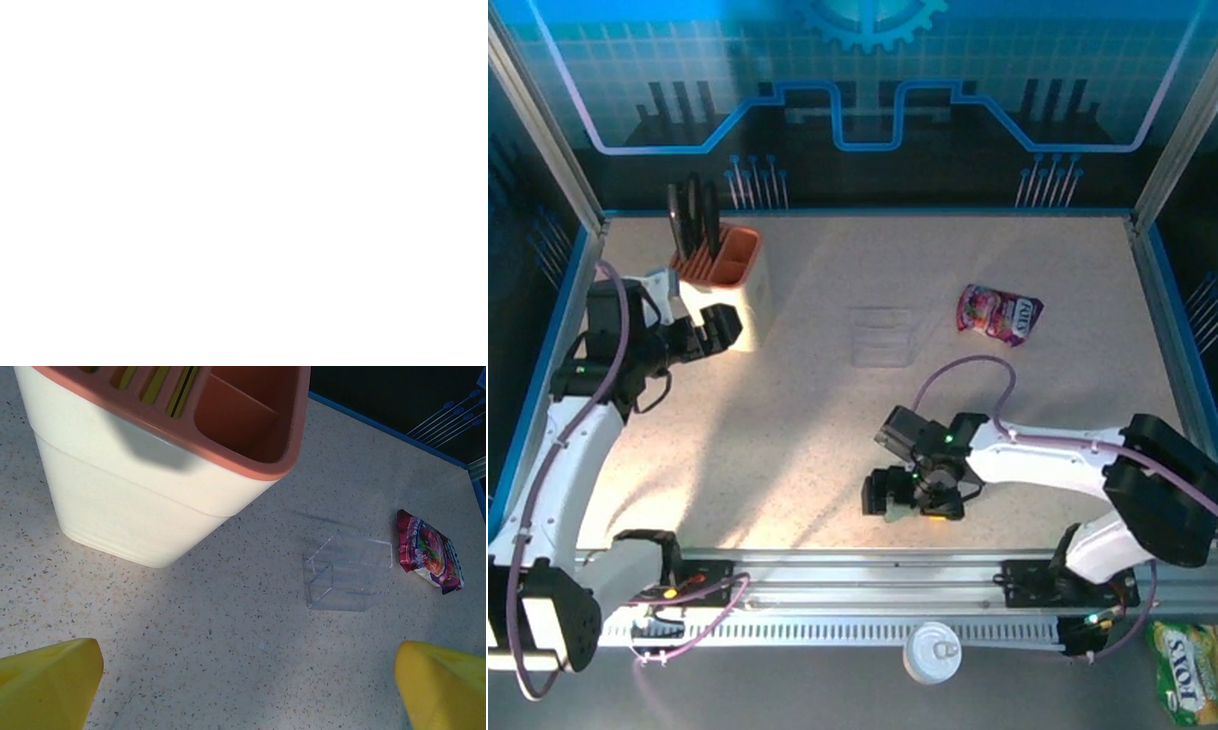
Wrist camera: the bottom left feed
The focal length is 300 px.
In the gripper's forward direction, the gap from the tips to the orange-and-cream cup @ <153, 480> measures 8 centimeters.
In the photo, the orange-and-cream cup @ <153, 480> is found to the left of the gripper.
